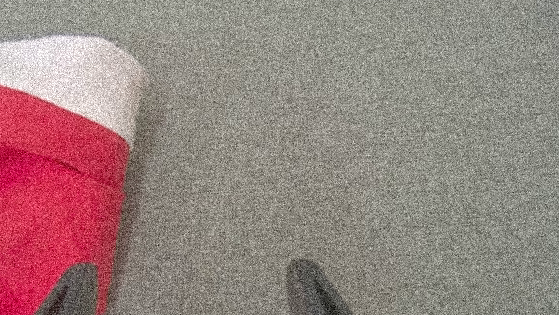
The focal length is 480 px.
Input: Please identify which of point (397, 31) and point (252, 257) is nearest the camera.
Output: The nearer one is point (252, 257).
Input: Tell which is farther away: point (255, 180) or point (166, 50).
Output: Farther: point (166, 50)
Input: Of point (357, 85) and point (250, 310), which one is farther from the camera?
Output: Point (357, 85), I'd say.
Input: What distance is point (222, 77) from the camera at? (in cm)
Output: It's 24.0 centimeters away.
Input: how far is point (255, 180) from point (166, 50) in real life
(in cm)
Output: Looks like 9.4 centimeters.
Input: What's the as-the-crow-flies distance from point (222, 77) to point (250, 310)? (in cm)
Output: approx 11.6 centimeters
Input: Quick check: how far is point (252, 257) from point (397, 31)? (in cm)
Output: Best guess: 12.9 centimeters.
